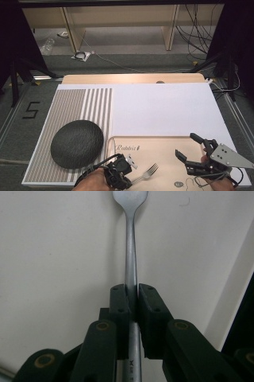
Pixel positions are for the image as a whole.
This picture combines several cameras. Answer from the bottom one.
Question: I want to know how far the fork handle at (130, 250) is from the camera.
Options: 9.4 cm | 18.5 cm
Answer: 9.4 cm

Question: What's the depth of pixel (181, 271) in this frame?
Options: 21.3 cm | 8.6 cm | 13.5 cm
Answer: 13.5 cm

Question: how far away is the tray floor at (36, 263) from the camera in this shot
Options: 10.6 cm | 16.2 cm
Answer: 10.6 cm

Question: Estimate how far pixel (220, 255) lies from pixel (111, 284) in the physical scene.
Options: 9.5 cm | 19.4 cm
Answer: 9.5 cm

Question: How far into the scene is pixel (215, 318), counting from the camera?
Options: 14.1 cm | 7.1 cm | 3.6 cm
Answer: 14.1 cm

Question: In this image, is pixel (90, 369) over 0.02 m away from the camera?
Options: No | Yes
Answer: Yes

